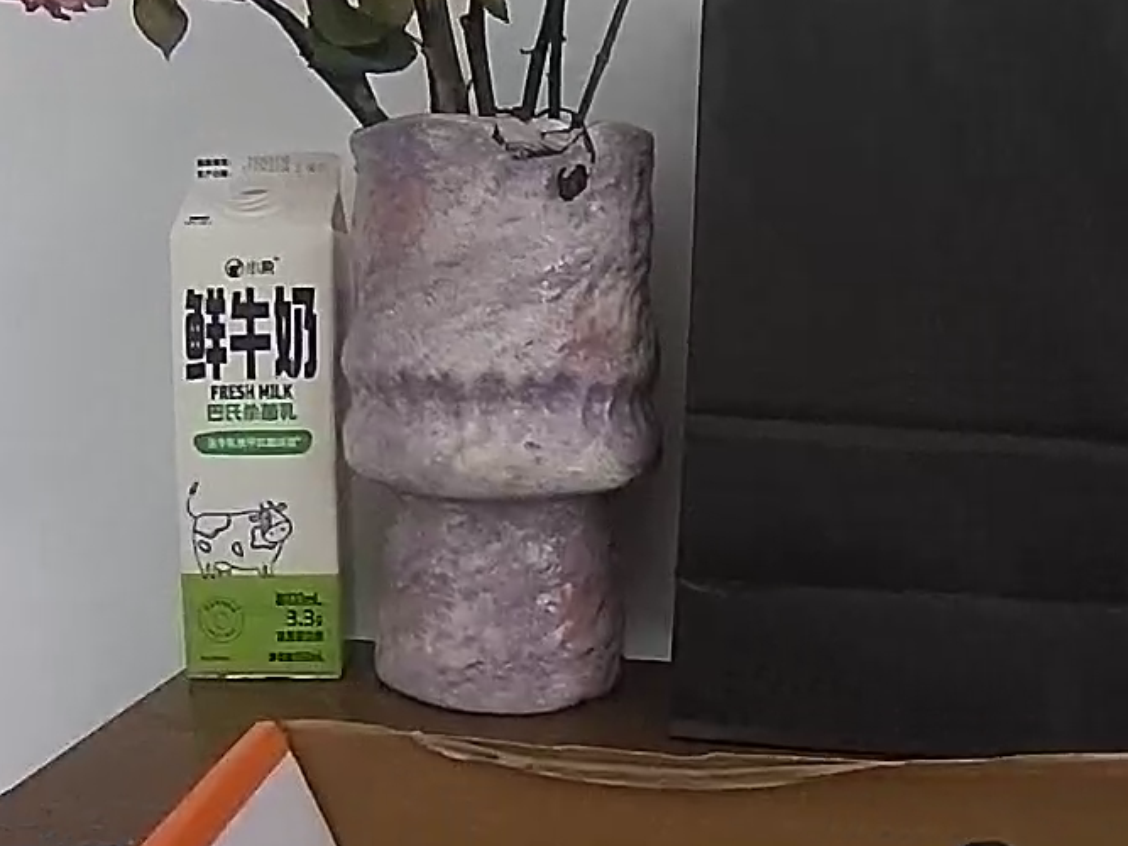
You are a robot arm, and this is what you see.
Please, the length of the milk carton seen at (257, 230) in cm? 23.6
